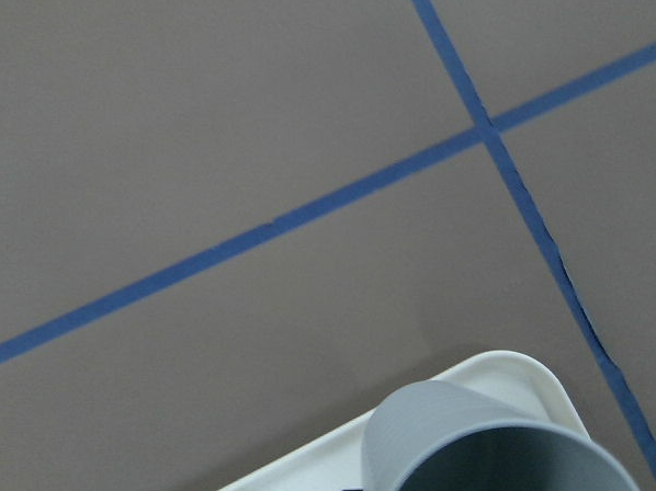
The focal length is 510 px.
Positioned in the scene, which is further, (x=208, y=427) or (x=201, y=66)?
(x=201, y=66)

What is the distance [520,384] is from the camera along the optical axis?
0.882 ft

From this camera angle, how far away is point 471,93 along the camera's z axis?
0.949 ft

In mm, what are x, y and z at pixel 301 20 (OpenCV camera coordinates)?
(-15, -130, 294)

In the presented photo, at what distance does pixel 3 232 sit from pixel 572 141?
1.052 ft

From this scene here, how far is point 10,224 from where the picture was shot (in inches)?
11.15

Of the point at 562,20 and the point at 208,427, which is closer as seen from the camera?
the point at 208,427

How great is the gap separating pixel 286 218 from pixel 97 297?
4.39 inches

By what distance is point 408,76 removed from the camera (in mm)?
291

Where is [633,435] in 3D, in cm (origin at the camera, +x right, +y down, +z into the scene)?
(16.2, 10.1, 26.8)

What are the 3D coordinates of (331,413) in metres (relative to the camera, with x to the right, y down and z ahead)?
(0.002, 0.089, 0.270)

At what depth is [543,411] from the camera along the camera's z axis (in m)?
0.268

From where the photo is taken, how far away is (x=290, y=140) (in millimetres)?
287

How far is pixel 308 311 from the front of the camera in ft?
0.907

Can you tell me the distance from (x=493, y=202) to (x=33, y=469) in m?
0.285

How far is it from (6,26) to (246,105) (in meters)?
0.148

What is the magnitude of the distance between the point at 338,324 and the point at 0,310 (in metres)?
0.184

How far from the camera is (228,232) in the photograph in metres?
0.282

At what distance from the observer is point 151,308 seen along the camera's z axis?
0.277 meters

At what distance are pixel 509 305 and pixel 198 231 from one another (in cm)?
17.5
